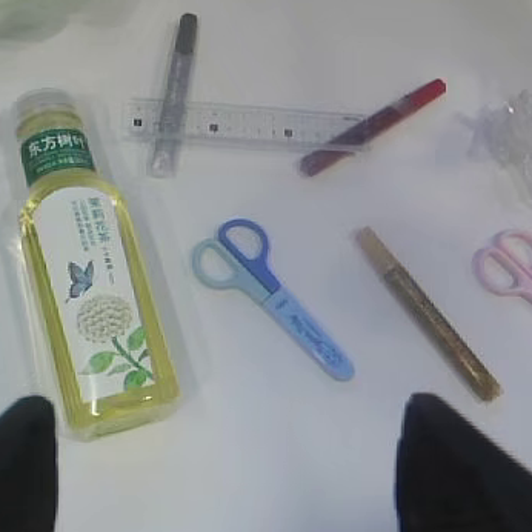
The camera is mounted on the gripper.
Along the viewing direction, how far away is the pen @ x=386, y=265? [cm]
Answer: 47.7 cm
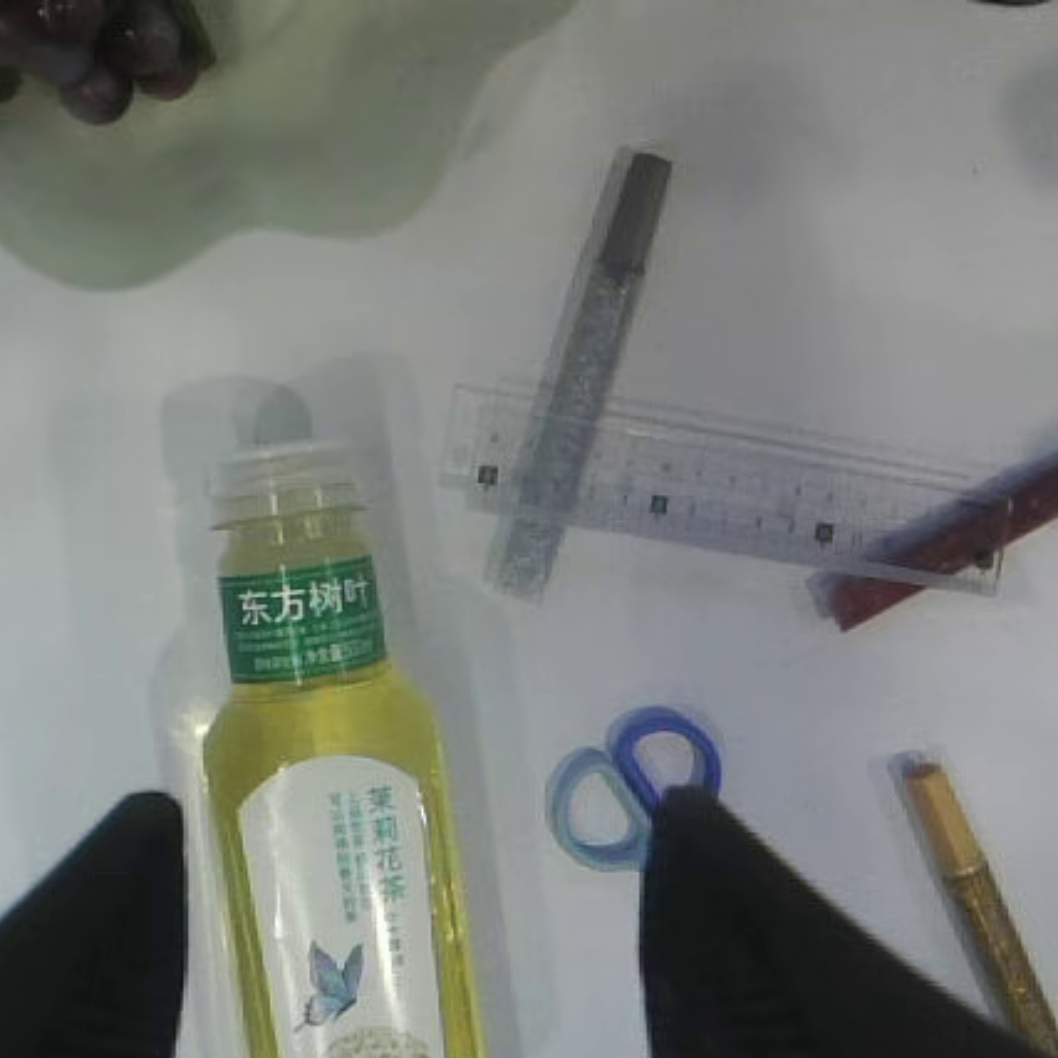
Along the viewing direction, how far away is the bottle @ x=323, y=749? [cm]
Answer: 28.9 cm
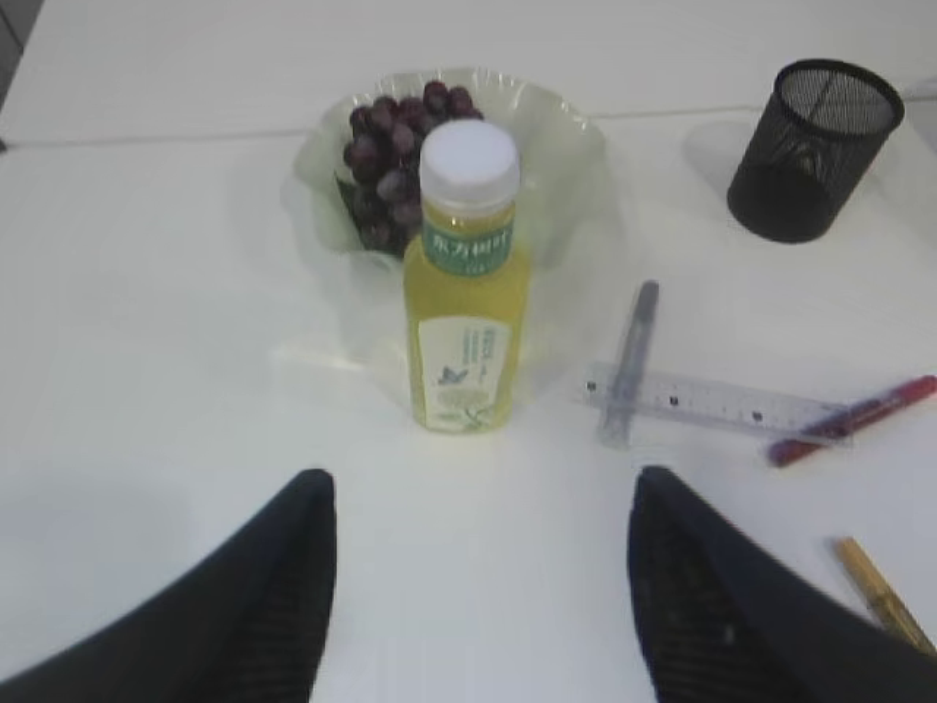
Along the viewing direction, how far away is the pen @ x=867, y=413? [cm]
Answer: 44.4 cm
